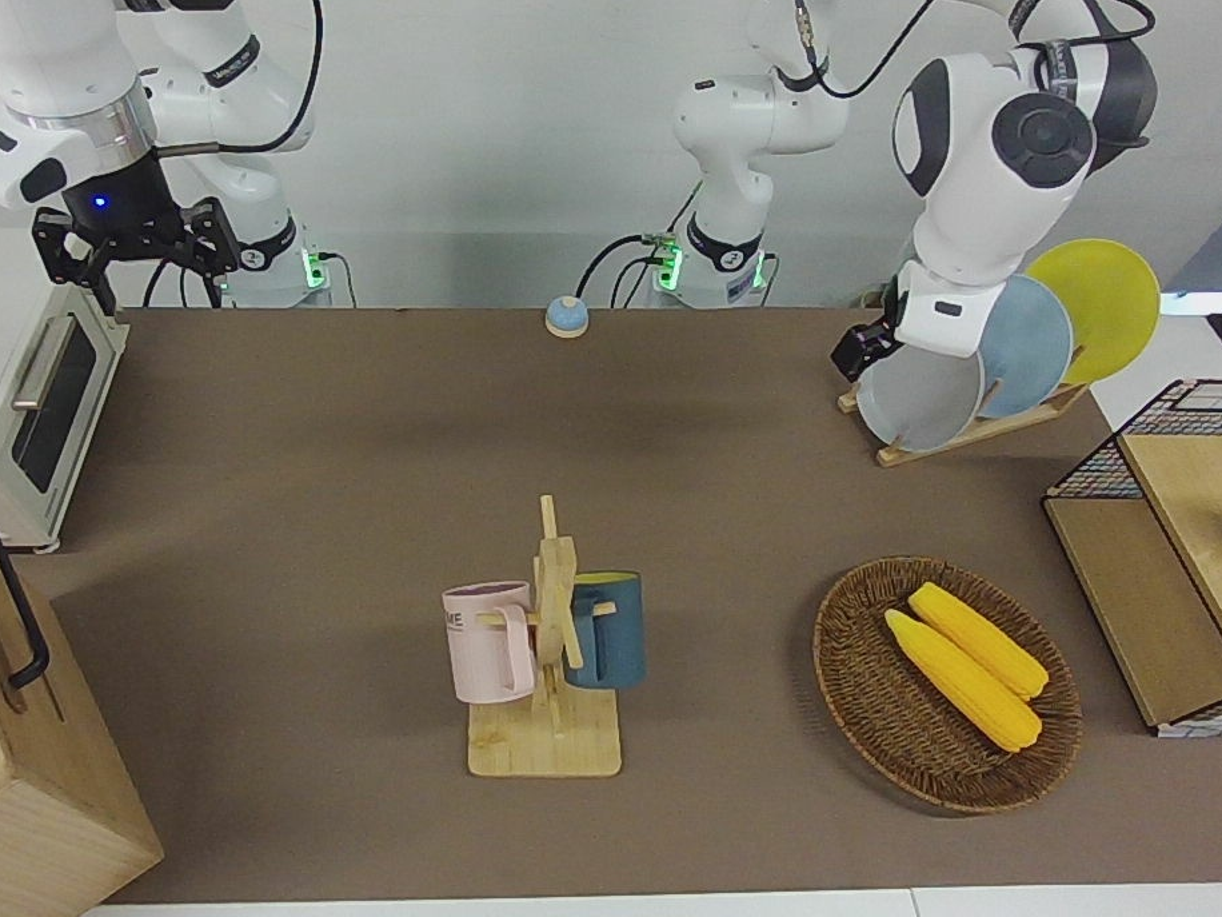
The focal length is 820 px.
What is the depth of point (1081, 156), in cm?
57.4
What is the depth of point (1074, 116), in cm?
57.7
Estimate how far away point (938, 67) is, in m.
0.65
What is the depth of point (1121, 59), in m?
0.63
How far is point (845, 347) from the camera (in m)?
0.83
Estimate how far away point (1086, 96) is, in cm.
62.8
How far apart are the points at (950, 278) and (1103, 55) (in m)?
0.19
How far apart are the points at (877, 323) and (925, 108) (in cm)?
21.7
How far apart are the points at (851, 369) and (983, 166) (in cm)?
26.8
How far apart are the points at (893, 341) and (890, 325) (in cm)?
3.1
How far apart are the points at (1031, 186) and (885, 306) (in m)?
0.22
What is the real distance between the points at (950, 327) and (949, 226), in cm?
9.2
